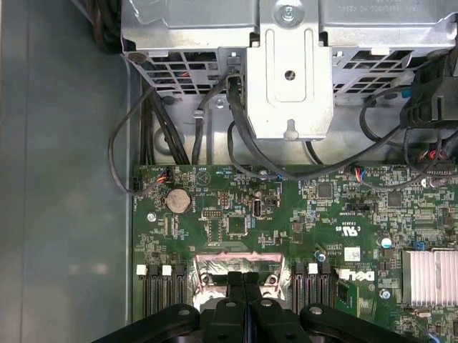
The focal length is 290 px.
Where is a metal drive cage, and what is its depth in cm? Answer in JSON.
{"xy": [290, 71], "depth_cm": 16.1}
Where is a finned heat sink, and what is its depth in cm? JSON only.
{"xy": [429, 275], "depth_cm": 22.5}
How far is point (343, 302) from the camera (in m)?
0.21
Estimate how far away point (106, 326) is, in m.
0.20
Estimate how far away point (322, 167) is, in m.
0.23
